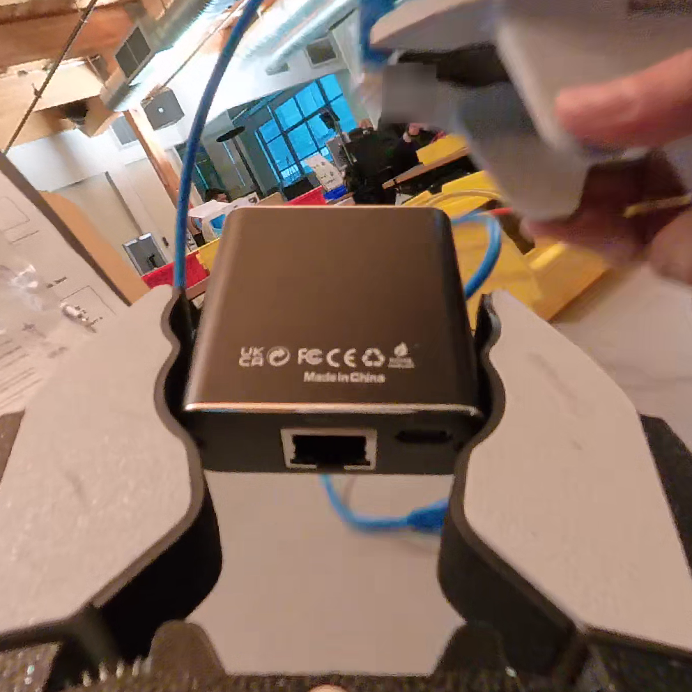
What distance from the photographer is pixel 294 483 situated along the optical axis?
1.279ft

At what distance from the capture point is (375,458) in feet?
0.329

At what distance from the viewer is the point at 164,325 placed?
0.108 meters

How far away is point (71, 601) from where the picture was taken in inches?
2.43

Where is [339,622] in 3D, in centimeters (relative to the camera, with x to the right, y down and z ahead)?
(-0.4, 12.3, 25.1)

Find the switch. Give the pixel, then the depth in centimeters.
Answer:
[333,307], 10.8 centimeters

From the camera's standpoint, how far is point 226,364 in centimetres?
9.8

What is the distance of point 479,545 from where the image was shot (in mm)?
70

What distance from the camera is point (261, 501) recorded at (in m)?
0.390

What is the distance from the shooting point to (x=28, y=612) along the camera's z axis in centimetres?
6.1
